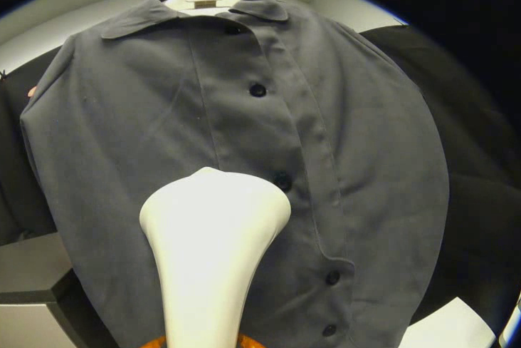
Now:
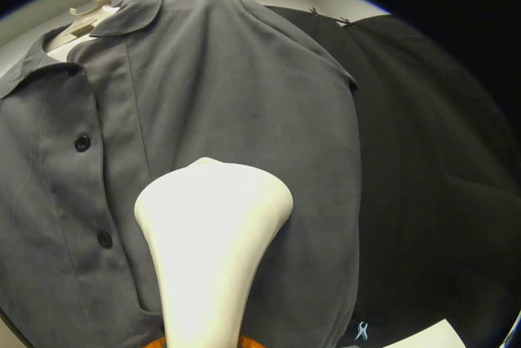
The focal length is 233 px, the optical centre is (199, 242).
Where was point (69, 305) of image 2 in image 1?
hidden
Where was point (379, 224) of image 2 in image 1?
hidden
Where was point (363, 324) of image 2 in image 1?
hidden
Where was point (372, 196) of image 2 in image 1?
hidden
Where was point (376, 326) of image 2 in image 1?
hidden
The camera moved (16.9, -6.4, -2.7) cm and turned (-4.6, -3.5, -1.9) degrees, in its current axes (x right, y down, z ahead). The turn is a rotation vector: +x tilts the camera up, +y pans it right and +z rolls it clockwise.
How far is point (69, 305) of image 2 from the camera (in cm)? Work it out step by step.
In image 1: hidden, so can't triangulate
Depth by eye ≈ 22.6 cm
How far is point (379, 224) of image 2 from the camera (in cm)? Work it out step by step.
In image 1: hidden, so can't triangulate
Depth by eye ≈ 72.8 cm
